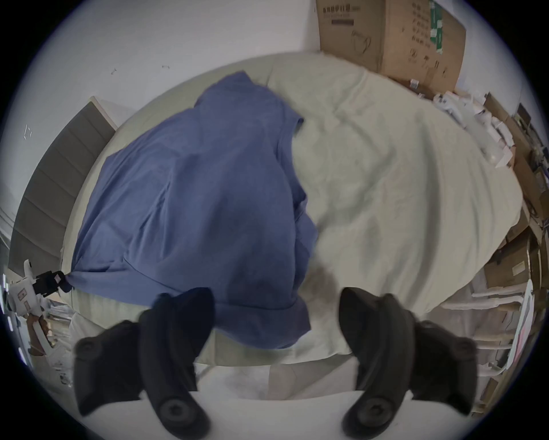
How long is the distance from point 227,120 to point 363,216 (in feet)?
0.858

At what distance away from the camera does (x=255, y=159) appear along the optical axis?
0.233 meters

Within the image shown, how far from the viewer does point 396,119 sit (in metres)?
0.200

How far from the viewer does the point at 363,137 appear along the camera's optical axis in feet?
0.611

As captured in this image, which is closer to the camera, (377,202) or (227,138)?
(377,202)

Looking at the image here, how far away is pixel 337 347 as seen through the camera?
0.097m

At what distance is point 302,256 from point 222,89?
377mm

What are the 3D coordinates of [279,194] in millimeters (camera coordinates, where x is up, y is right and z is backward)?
(31, 6, -199)

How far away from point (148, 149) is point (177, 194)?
0.203 m

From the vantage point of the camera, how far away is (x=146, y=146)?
296 mm

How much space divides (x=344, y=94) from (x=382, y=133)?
14.4cm

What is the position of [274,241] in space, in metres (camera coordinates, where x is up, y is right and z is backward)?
(-0.023, 0.000, -0.176)

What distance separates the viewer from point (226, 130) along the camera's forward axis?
0.753 feet

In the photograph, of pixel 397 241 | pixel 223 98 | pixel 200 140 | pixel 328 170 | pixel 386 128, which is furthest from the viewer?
pixel 223 98

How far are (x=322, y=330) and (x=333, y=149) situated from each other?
19.4 centimetres

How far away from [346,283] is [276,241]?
0.085 m

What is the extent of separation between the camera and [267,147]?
0.218m

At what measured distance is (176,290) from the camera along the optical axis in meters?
0.169

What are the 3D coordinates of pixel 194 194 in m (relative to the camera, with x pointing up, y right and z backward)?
(0.037, -0.116, -0.216)

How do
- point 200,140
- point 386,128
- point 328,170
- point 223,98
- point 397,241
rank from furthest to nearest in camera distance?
1. point 223,98
2. point 200,140
3. point 386,128
4. point 328,170
5. point 397,241

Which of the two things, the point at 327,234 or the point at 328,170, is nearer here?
the point at 327,234

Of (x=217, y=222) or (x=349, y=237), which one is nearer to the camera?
(x=349, y=237)

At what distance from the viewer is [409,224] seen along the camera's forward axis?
0.419 ft
